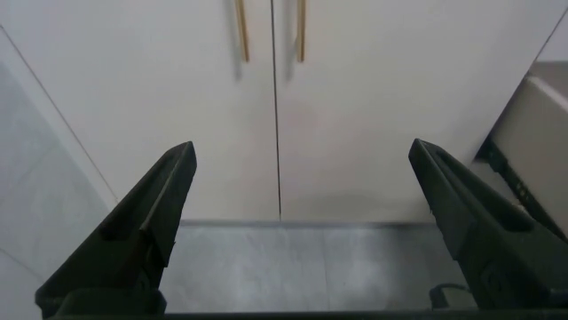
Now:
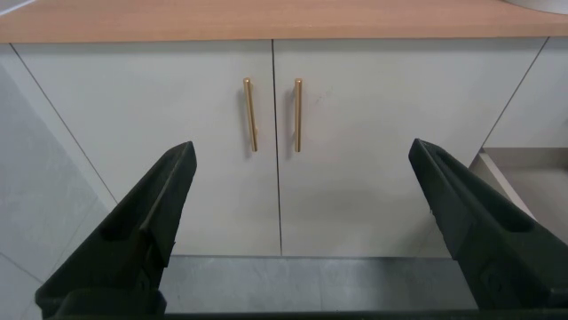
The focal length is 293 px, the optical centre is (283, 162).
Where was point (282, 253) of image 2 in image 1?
[281, 219]
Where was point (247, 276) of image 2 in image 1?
[241, 246]
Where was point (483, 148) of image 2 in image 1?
[531, 64]
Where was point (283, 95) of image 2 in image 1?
out of view
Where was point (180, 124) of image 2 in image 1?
[151, 24]
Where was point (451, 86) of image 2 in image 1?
out of view
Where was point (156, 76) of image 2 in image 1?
out of view
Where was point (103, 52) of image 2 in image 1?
out of view
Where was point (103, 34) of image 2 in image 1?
out of view
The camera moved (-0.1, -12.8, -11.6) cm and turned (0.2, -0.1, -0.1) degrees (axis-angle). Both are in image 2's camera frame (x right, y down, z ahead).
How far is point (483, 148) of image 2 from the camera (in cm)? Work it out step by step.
Same point in image 1: (531, 64)
Lens distortion: small
Corrected for the turn = (531, 64) rotated by (-0.2, 0.1, 0.1) degrees = (532, 65)
Disparity in y = 65 - 148 = -83 px
Pixels from centre = 65 - 162 = -97 px
Depth = (focal length * move down - pixels from centre * move ahead) / disparity = (293 * (-12.8) - (-97) * (-11.6)) / (-83) = (-3750.4 - 1125.2) / (-83) = -4875.6 / (-83) = 58.7 cm
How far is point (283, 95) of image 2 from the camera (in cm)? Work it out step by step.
Same point in image 1: out of view, so can't triangulate
Depth ≈ 49.3 cm
